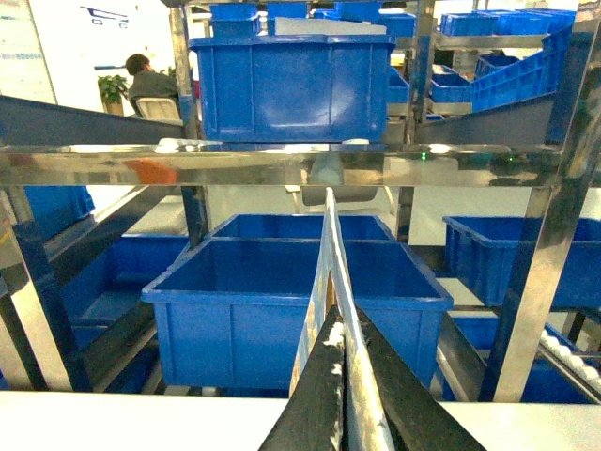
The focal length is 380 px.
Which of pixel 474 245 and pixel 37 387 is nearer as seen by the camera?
pixel 37 387

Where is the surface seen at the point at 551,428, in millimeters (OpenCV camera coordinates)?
(309, 249, 485)

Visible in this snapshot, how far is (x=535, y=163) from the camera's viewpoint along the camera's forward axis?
384 mm

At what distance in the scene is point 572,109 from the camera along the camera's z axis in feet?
1.20

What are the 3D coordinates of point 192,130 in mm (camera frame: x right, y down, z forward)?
(-347, -309, 1103)

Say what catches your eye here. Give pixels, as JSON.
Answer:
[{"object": "bag", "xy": [328, 246]}]

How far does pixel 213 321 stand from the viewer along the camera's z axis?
58.3 centimetres

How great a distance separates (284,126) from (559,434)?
2.000 ft

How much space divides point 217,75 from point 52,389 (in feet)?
1.85

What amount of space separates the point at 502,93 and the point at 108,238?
2.991 ft

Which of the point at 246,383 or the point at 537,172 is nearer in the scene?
the point at 537,172

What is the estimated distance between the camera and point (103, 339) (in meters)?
0.70

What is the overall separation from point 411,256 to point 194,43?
0.56 metres

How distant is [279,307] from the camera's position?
57.2cm

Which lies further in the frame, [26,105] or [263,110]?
[263,110]

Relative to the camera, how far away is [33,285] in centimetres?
47.8

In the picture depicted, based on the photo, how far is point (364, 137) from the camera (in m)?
0.68

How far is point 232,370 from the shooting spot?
1.984 ft
